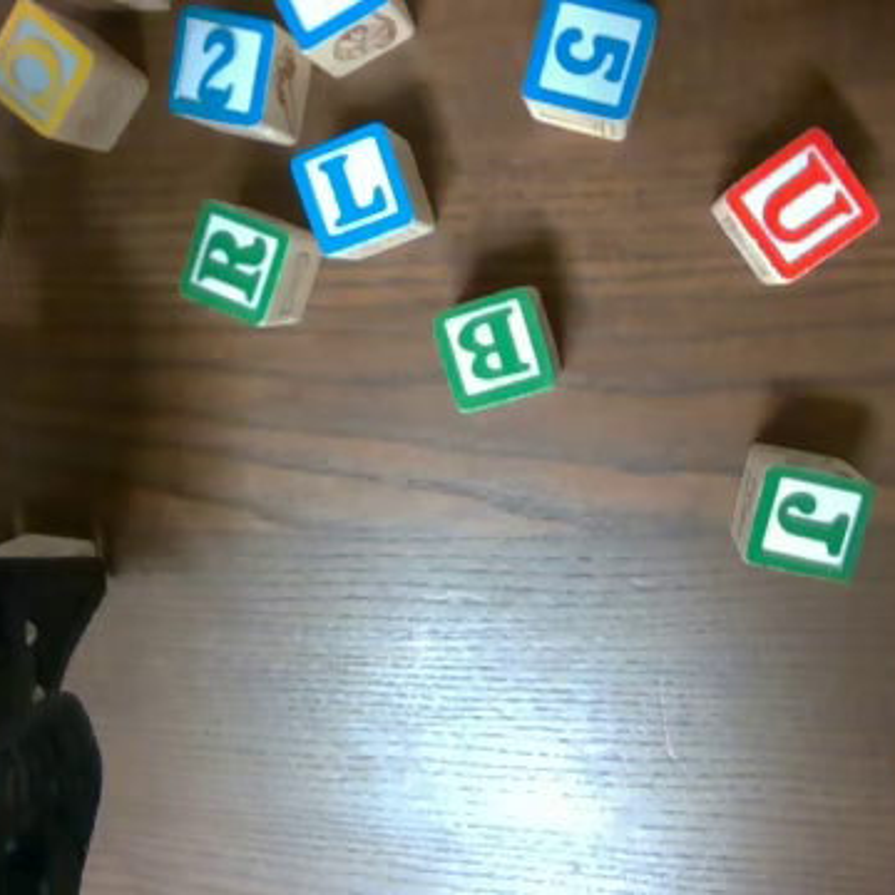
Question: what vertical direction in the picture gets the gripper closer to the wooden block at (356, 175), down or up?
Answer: up

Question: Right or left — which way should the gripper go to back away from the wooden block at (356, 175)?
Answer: right

